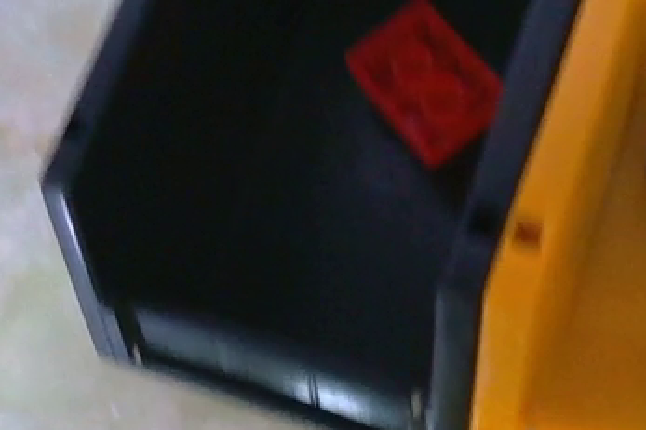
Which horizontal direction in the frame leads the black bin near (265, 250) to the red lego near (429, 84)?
Right

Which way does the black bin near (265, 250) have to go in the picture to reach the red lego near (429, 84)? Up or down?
Up

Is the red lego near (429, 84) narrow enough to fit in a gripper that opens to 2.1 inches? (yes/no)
Yes

